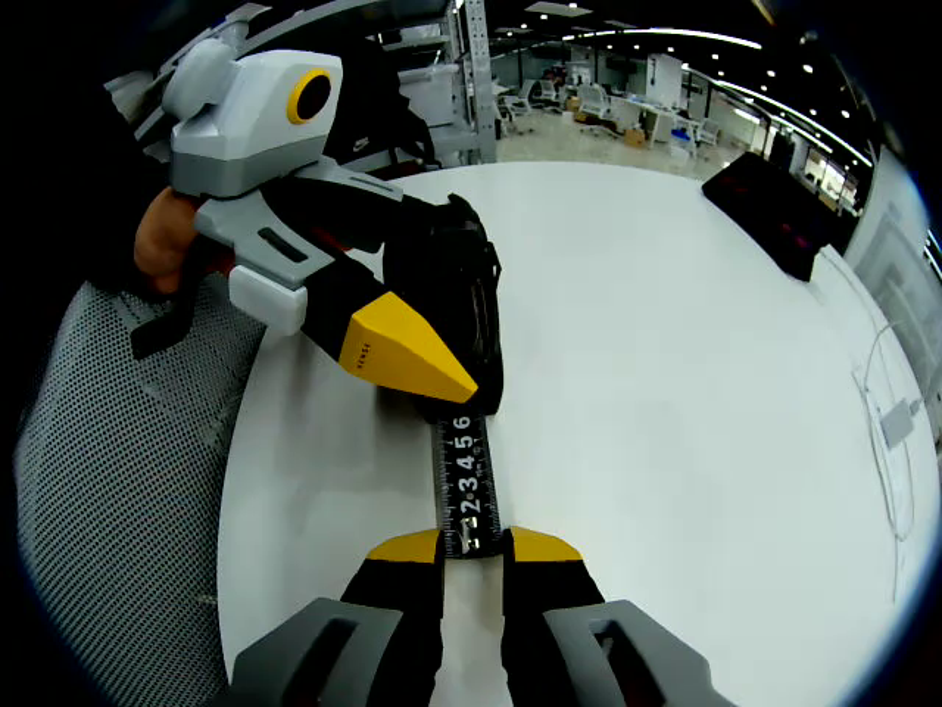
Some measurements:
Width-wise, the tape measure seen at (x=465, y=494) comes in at 23 millimeters.
